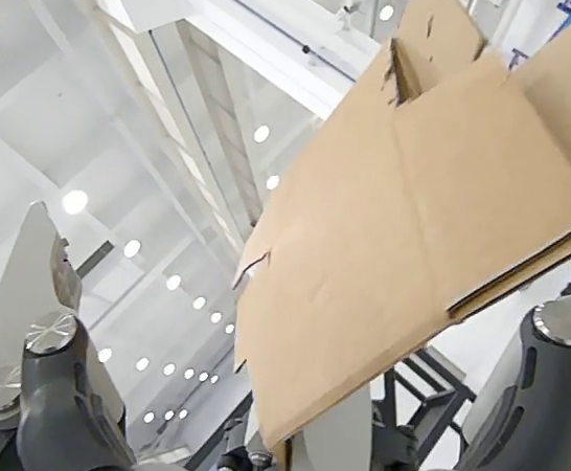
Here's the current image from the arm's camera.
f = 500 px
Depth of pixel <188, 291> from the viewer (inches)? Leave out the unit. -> 248.4
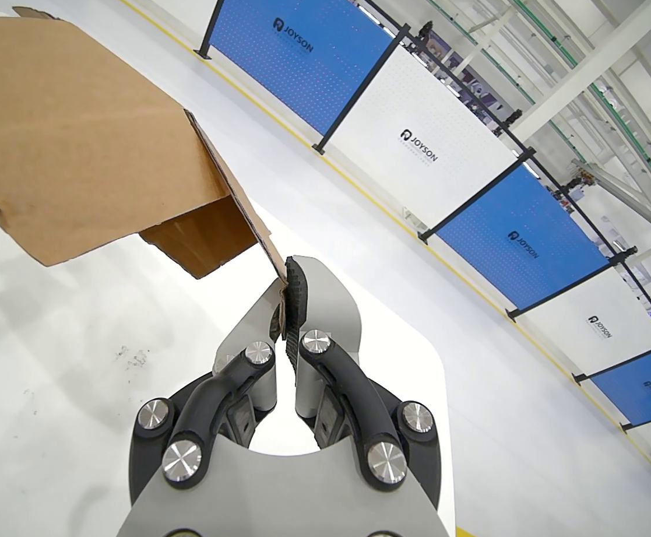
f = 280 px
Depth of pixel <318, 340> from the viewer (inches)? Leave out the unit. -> 3.5
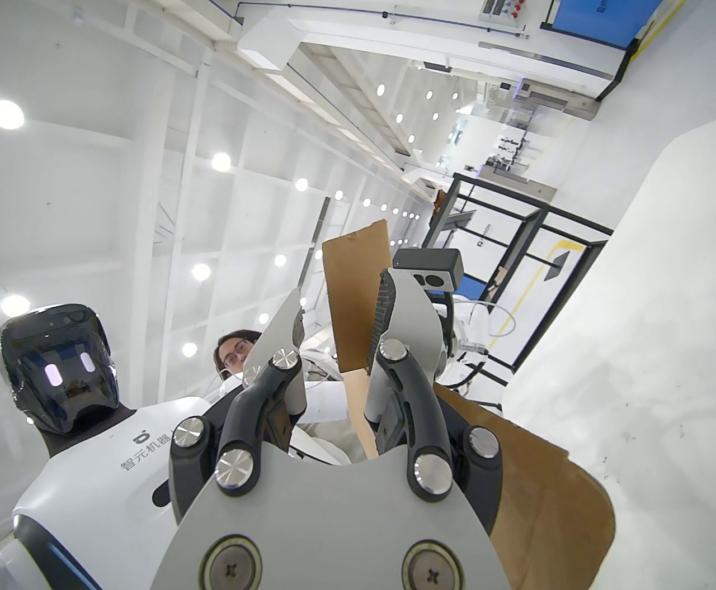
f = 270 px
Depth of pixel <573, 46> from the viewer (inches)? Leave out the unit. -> 103.8
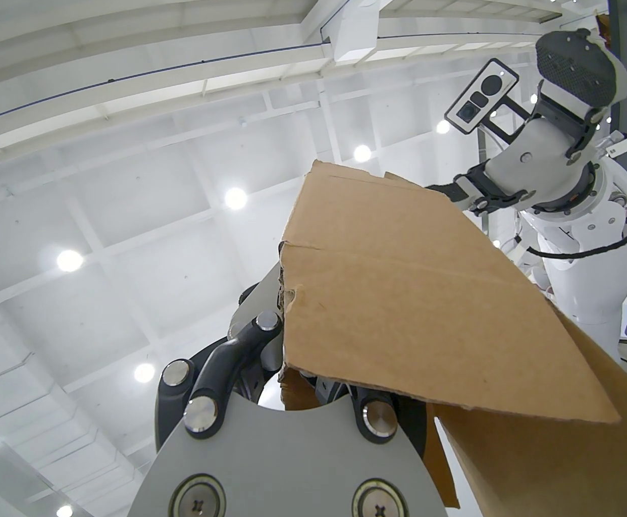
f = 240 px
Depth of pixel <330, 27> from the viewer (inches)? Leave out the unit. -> 119.5
